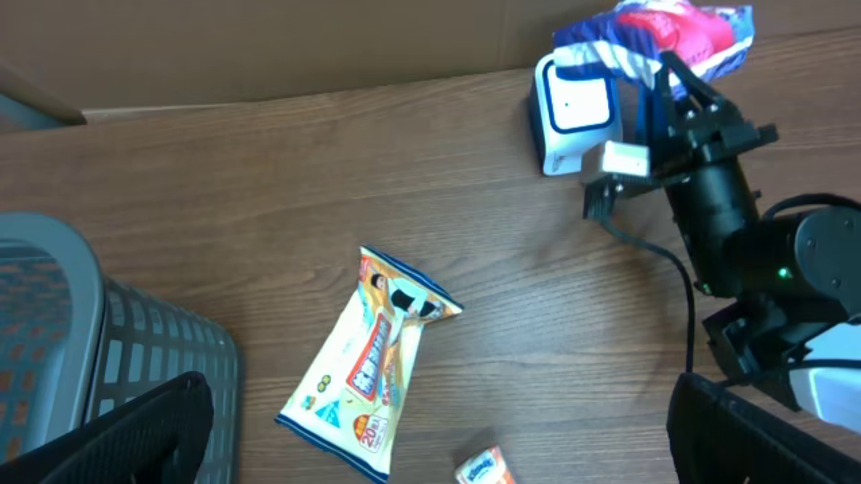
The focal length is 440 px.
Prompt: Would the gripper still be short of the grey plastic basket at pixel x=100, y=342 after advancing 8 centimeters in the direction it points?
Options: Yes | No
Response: Yes

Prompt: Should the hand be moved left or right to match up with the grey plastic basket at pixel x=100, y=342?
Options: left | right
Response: left

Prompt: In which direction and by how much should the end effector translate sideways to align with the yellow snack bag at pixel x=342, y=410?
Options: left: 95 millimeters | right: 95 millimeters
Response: left: 95 millimeters

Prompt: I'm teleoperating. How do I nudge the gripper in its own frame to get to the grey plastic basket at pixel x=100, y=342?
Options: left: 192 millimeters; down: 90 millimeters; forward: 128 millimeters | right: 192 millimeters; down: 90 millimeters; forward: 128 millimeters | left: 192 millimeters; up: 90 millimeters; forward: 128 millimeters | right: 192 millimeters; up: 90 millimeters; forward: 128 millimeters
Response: left: 192 millimeters; down: 90 millimeters; forward: 128 millimeters

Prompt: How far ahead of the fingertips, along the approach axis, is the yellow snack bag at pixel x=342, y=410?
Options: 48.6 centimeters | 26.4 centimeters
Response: 26.4 centimeters

